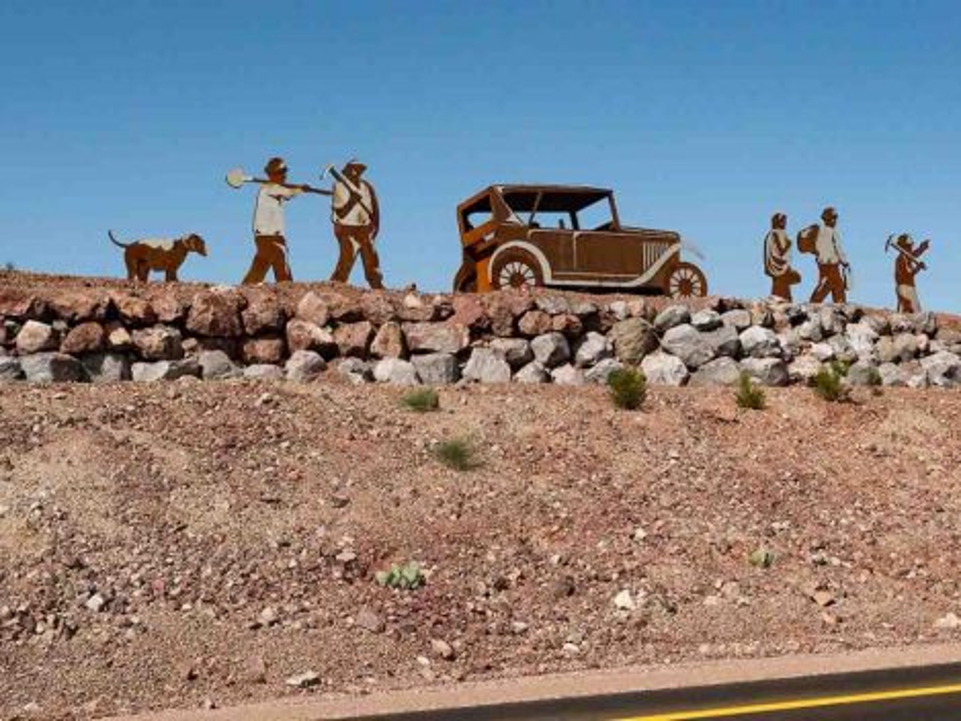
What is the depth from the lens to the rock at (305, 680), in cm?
1168.4
